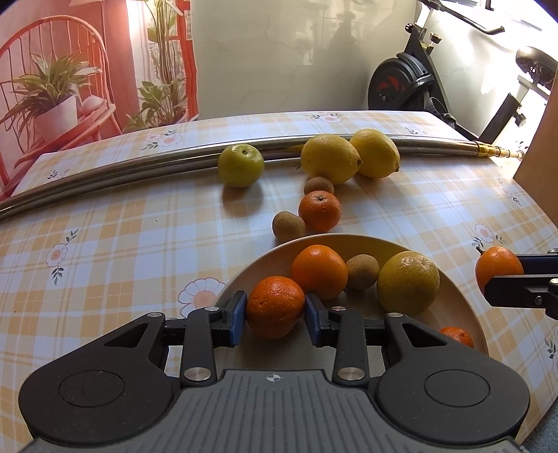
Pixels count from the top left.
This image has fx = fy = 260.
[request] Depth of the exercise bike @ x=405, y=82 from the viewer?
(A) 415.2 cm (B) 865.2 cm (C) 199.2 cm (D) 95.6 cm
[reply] D
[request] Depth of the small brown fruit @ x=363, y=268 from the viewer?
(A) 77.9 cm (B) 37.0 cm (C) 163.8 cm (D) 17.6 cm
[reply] D
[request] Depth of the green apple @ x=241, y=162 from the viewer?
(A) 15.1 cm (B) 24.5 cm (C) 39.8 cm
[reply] B
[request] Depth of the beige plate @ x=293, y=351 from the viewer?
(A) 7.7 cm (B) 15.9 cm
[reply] B
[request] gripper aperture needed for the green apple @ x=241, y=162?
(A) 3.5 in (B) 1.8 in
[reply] B
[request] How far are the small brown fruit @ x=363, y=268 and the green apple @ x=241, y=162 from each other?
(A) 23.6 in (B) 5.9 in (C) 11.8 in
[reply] B
